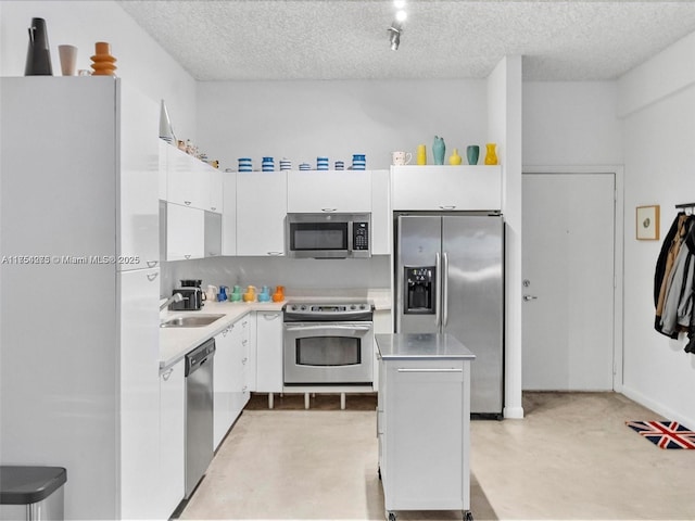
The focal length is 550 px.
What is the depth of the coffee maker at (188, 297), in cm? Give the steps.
Edges: (172, 295), (203, 295)
Physical size ≈ 25.6 cm
Size in pixels = 203 − 172 = 31 px
Distance = focal length × physical size / size in pixels = 550 × 25.6 / 31 = 454.2 cm
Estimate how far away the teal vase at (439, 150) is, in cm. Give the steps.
Edges: (438, 135), (438, 165)
Physical size ≈ 25.7 cm
Size in pixels = 165 − 135 = 30 px
Distance = focal length × physical size / size in pixels = 550 × 25.7 / 30 = 471.2 cm
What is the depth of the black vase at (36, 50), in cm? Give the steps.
Edges: (38, 17), (38, 76)
Physical size ≈ 23.2 cm
Size in pixels = 76 − 17 = 59 px
Distance = focal length × physical size / size in pixels = 550 × 23.2 / 59 = 216.3 cm
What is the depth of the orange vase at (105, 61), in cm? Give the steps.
Edges: (103, 41), (103, 75)
Physical size ≈ 13.9 cm
Size in pixels = 75 − 41 = 34 px
Distance = focal length × physical size / size in pixels = 550 × 13.9 / 34 = 224.9 cm
